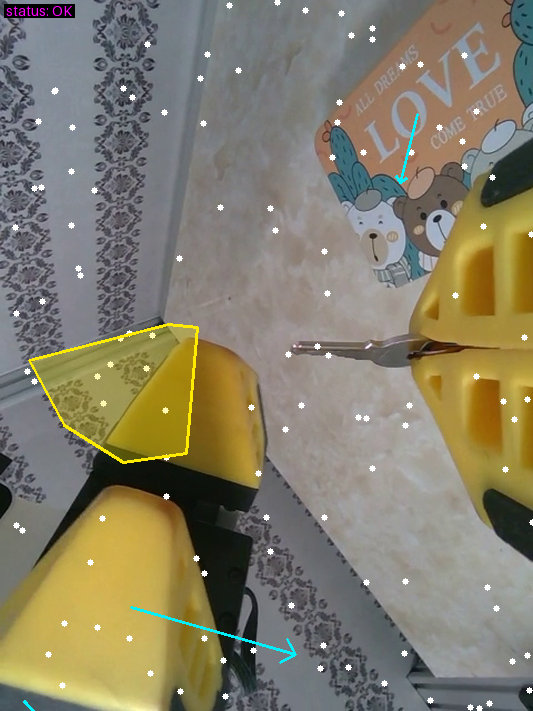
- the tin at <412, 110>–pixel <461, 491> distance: 13.9 in.
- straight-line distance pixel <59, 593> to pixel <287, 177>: 17.4 in.
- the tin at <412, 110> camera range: 10.2 in.
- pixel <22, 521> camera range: 6.0 in.
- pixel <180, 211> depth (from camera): 25.5 in.
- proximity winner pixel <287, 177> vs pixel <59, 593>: Pixel <59, 593>.
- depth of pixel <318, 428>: 23.0 in.
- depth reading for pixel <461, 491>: 17.3 in.
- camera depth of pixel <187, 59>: 19.7 in.
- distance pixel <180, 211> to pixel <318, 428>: 14.7 in.
